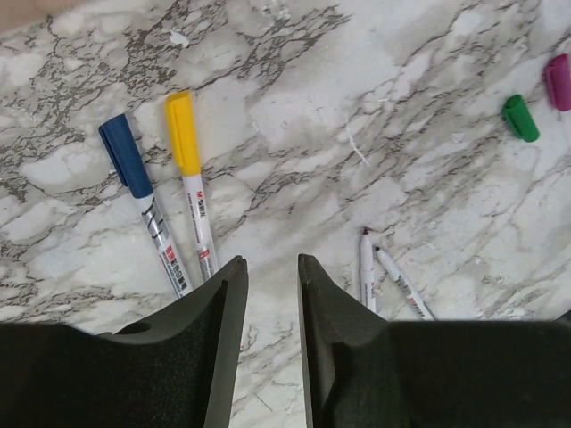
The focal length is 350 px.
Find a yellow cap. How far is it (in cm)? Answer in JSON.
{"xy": [177, 104], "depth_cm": 16.9}
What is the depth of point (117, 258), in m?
0.199
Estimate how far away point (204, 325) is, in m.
0.077
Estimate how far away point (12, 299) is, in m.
0.188
